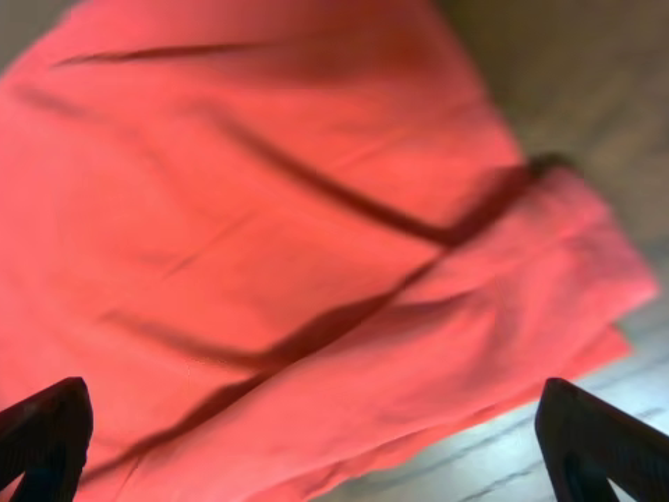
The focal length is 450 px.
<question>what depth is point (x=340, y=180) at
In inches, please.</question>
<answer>9.0 in.</answer>
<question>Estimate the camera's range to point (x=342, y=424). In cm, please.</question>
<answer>24.9 cm.</answer>
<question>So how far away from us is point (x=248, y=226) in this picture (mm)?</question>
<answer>250 mm.</answer>
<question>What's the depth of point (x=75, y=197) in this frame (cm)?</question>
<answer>29.1 cm.</answer>
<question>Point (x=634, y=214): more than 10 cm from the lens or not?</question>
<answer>Yes.</answer>
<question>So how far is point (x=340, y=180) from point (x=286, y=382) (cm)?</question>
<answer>11.8 cm.</answer>
